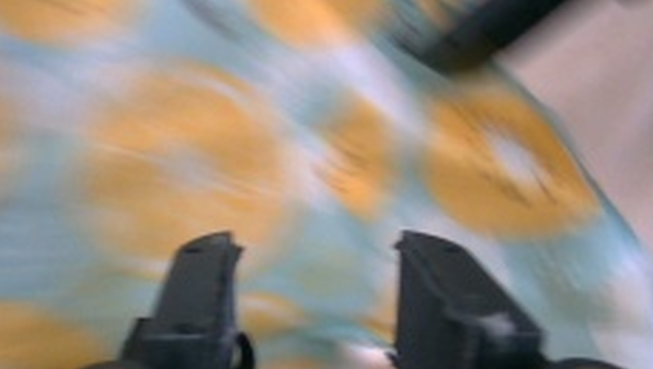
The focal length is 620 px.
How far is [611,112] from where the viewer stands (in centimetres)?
24.8

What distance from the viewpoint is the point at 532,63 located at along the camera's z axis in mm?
250

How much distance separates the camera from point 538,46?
25.5 centimetres

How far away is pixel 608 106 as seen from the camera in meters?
0.249

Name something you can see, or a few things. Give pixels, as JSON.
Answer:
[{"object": "blurred cloth", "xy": [97, 154]}]

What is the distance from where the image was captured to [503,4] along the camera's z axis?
171 millimetres

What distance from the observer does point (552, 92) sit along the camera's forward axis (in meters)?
0.246

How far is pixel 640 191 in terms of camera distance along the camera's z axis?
0.772ft
